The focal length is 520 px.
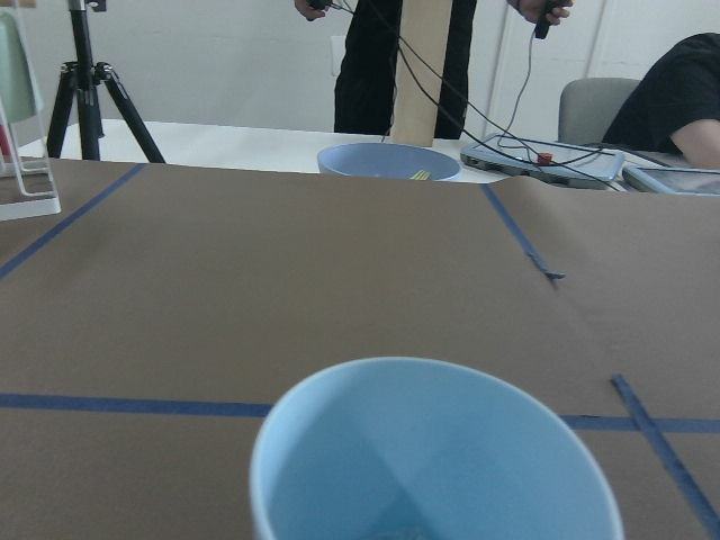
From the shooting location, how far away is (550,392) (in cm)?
29.2

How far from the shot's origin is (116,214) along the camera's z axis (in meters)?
0.47

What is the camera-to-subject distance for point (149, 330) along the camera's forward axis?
31.9 cm

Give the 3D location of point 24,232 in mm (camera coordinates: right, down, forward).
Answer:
(-276, -33, 427)

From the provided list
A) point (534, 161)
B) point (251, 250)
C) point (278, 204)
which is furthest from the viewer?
point (534, 161)

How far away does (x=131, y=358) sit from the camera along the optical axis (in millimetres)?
294

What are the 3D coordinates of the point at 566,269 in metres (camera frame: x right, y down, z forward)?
(0.170, -0.003, 0.432)

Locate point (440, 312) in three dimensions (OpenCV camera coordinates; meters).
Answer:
(0.055, 0.027, 0.360)

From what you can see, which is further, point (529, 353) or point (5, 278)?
point (5, 278)

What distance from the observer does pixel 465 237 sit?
0.48 meters

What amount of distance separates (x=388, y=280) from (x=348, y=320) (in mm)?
65

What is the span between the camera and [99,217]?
0.46m

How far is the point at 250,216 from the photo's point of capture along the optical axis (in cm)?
48.9

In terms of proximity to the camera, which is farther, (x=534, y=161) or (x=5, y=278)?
(x=534, y=161)

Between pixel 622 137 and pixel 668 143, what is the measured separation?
0.551 feet

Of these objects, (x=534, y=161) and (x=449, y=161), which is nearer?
(x=449, y=161)

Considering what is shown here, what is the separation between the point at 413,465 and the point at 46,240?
369 mm

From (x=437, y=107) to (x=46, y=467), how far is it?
1.07 meters

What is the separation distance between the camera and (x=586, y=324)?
0.36 m

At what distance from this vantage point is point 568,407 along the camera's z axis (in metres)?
0.28

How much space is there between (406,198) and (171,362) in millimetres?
335

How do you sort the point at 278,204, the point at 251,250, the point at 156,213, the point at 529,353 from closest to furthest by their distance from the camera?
the point at 529,353 → the point at 251,250 → the point at 156,213 → the point at 278,204

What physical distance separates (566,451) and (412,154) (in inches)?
26.60
